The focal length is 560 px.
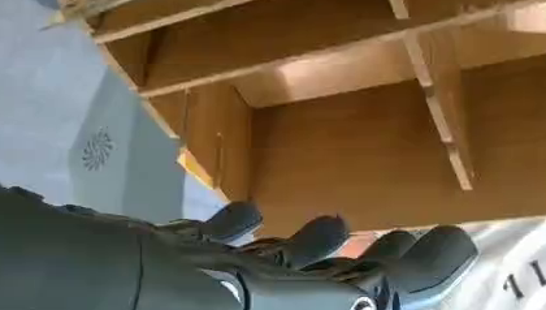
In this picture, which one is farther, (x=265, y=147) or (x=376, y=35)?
(x=265, y=147)

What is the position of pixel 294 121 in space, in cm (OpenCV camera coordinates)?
(1.0, -1.5, 25.3)

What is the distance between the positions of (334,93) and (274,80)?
0.089ft

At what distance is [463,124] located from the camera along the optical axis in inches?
8.12

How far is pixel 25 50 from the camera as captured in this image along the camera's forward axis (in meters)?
1.909

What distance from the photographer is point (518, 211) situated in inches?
7.70

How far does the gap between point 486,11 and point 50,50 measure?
6.415 feet

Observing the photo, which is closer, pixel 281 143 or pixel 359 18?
pixel 359 18

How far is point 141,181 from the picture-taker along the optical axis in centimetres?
127.8

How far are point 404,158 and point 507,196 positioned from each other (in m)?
0.042

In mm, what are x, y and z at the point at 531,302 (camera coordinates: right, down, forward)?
(327, 187, 706)

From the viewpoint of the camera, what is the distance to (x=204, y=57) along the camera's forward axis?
19.1cm

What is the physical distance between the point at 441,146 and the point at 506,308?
0.575 m

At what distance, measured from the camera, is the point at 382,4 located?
0.162 meters

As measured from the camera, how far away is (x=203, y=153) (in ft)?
0.757

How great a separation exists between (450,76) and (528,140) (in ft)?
0.123

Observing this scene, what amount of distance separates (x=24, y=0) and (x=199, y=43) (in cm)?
164.0

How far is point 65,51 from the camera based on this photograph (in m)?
1.909

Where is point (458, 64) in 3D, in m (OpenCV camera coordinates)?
(0.074, -0.036, 0.218)

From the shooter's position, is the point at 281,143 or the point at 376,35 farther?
the point at 281,143

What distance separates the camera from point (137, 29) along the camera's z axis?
0.178 metres
